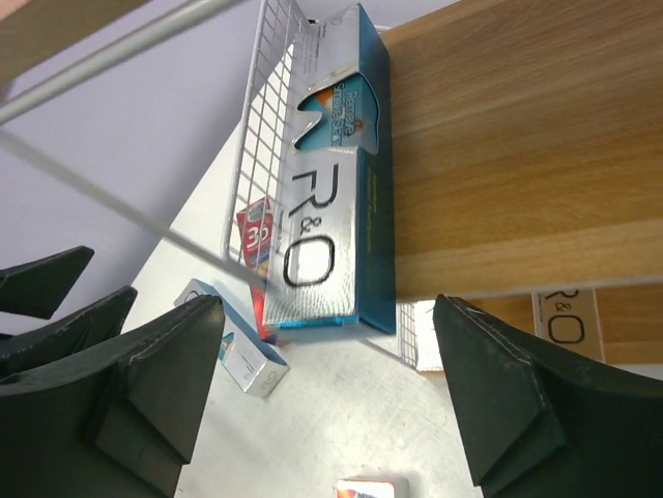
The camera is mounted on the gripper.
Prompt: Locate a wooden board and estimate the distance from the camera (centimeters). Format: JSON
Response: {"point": [518, 156], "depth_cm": 19}

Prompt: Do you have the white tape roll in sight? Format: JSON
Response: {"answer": false}

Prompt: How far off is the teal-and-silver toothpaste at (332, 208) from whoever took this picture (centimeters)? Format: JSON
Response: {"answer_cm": 19}

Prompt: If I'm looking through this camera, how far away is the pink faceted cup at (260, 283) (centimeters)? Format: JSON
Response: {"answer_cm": null}

